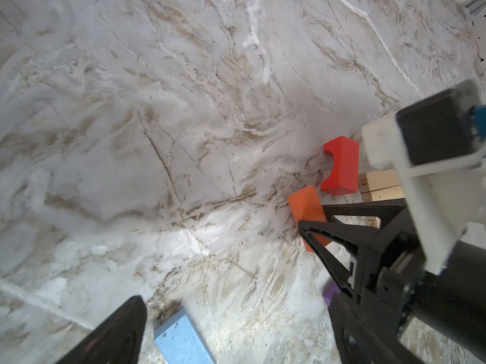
**Question:** Say the red block at column 340, row 183 is blown rightward. Does it drift toward the middle or the edge of the image?
**Answer:** the edge

**Question:** Seen from the camera, which direction should I sweep my arm to get from the light blue block at column 178, row 340 over to the red block at column 340, row 183: right or left?
**Answer:** right

**Question:** Which would be the incorrect pick if the instruction was 'take the one on the left in this view', the bright orange block at column 306, row 206 or the light blue block at column 178, row 340?
**Answer:** the bright orange block

**Question:** Sweeping your gaze down the frame from its upper edge, which would you notice first, the light blue block at column 178, row 340 or the bright orange block at column 306, row 206?
**Answer:** the bright orange block

